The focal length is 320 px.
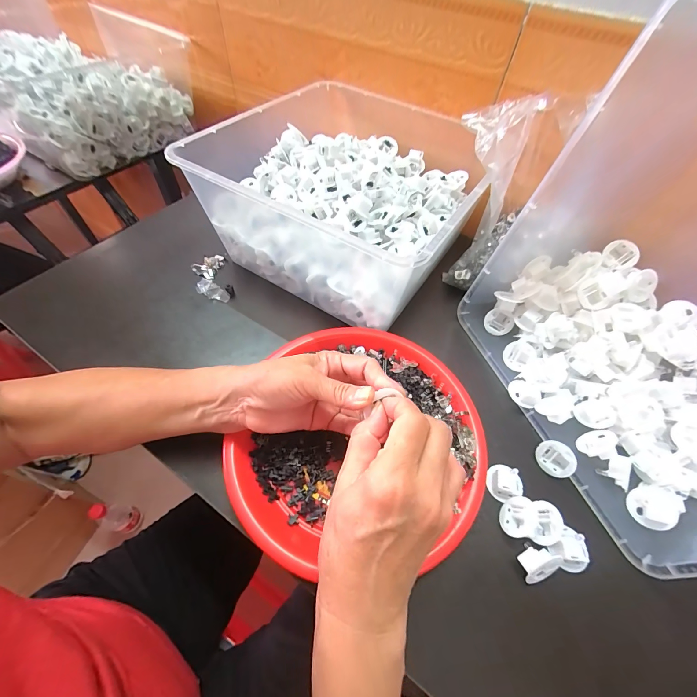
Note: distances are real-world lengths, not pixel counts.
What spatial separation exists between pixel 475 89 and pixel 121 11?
599mm

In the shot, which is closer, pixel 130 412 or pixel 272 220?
pixel 130 412

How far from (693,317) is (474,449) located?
248 mm

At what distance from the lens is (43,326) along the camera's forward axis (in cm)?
37.2

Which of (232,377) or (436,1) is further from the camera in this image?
(436,1)

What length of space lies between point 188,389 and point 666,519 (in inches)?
16.23

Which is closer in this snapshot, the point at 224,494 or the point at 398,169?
the point at 224,494

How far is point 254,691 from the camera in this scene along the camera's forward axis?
0.292 metres

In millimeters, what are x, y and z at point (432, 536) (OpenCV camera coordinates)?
(47, 105, 180)

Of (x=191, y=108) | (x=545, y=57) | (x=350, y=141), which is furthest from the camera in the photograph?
(x=191, y=108)

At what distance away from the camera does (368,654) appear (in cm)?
16.9

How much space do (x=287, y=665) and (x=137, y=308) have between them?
0.393 metres

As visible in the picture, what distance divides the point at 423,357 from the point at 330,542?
21.7 centimetres

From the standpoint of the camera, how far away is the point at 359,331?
36.8 centimetres

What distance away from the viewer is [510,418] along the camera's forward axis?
352mm

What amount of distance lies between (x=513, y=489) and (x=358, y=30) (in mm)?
591

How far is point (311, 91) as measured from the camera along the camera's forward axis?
0.441 m

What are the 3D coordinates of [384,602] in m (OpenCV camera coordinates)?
(0.020, 0.138, 0.175)

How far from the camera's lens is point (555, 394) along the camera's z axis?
34.0cm

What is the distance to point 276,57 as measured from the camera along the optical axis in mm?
457

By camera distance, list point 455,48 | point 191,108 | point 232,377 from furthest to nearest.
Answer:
point 191,108
point 455,48
point 232,377

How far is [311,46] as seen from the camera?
44.5 centimetres

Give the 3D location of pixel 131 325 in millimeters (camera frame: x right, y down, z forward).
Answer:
(-248, -26, 369)
